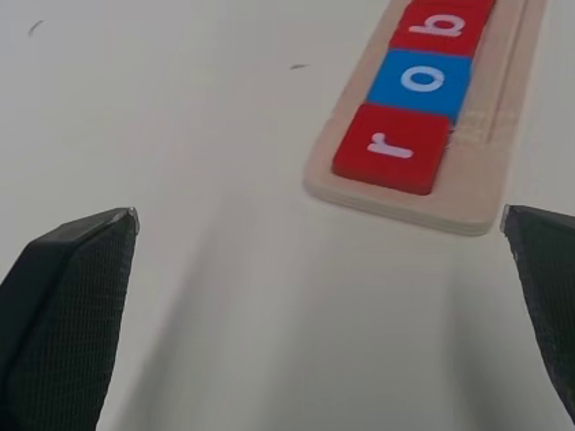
### Tell me whether the point at 371,63 is closer to the camera than the point at 408,404. Answer yes or no.
No.

### Ranking the point at 356,23 and the point at 263,236 by distance from the camera, which comes out farther?
The point at 356,23 is farther.

### Estimate the extra distance from the camera to the blocks at 437,51 compared with the point at 308,413.
Around 0.057 m deeper.

### If you measured from the camera, would the point at 399,80 or the point at 431,359 be closer?
The point at 431,359, I think.

